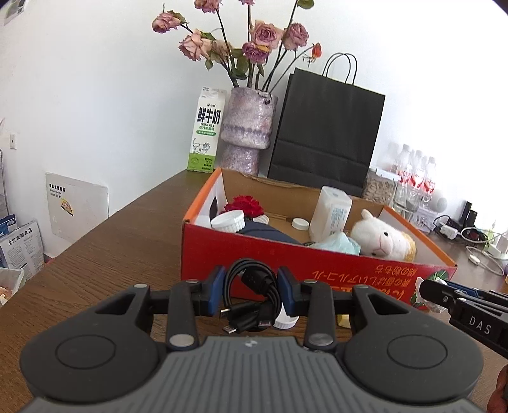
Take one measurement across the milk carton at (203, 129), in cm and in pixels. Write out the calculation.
Real size ≈ 7.0 cm
Edges: (193, 127), (219, 132)
Apparent size = √((219 − 193)² + (132 − 127)²) = 26 px
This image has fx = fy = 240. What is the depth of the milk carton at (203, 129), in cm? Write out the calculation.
Depth = focal length × real size / apparent size = 240 × 7.0 / 26 = 64.6 cm
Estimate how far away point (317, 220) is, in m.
0.368
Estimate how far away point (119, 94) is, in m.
0.662
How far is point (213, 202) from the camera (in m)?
0.311
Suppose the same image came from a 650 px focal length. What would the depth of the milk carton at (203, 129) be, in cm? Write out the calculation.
Depth = focal length × real size / apparent size = 650 × 7.0 / 26 = 175.0 cm
